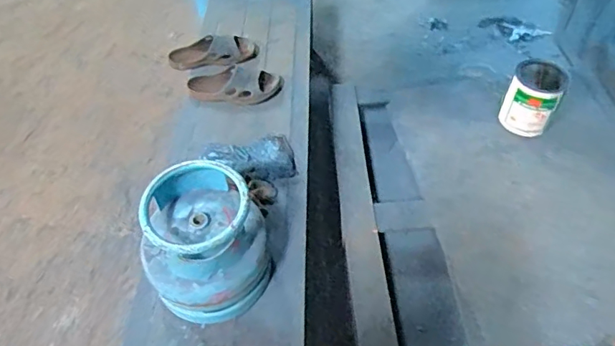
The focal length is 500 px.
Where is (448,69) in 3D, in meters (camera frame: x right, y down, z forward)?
(0.577, -0.430, 2.078)

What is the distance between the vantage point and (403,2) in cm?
238.1

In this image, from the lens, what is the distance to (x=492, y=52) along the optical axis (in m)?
2.128

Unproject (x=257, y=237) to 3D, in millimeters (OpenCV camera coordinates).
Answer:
(-97, 123, 978)

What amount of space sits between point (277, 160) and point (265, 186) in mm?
92

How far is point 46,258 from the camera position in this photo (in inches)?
65.72

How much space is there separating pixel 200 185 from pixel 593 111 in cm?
138.5

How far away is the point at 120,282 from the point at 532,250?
1.234m

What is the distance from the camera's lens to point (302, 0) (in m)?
1.815

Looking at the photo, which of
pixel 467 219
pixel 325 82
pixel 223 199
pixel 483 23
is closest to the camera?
pixel 223 199

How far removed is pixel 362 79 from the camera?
2067 millimetres

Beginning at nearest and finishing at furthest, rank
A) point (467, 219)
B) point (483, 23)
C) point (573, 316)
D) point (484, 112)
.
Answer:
point (573, 316) → point (467, 219) → point (484, 112) → point (483, 23)

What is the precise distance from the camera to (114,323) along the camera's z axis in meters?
1.539

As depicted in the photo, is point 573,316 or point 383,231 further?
point 383,231

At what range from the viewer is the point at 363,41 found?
2.183 meters

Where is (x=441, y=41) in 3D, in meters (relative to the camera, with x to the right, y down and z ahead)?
(0.585, -0.578, 2.199)

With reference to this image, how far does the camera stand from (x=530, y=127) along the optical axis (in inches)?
65.54

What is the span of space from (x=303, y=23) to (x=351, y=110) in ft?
1.194

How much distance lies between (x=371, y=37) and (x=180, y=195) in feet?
4.719

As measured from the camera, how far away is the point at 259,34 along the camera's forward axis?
65.52 inches

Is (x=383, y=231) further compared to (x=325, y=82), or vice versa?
(x=325, y=82)

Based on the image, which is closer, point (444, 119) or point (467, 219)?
point (467, 219)

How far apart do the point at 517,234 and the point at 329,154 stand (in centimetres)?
67.6
